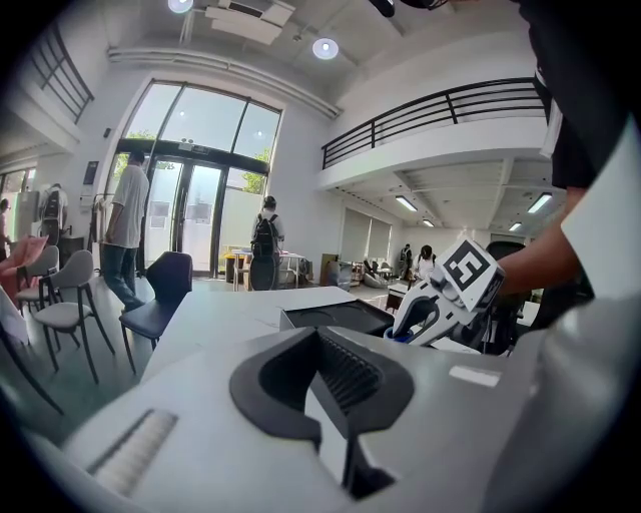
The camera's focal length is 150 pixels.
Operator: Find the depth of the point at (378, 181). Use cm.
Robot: 322.3 centimeters
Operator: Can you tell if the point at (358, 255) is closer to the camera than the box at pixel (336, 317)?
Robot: no
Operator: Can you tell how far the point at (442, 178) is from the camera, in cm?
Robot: 238.1 centimeters
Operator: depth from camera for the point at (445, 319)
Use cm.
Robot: 17.2 centimeters
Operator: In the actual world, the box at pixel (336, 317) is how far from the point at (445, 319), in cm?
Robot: 21.9 centimeters
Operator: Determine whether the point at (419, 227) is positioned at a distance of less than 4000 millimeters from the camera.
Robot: no
